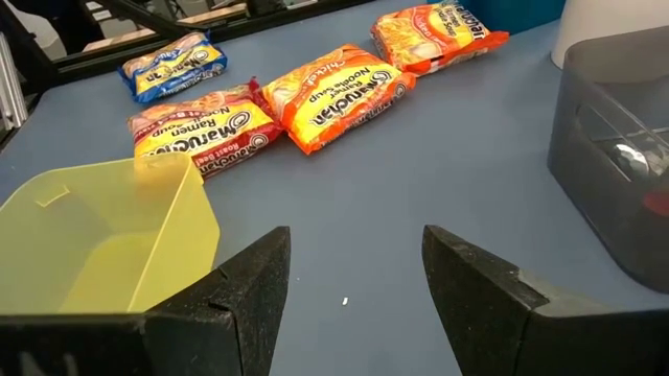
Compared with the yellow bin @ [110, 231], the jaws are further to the right in the image.
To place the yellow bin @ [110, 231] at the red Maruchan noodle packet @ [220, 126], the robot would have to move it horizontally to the right in the image.
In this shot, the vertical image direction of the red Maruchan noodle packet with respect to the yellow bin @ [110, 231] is up.
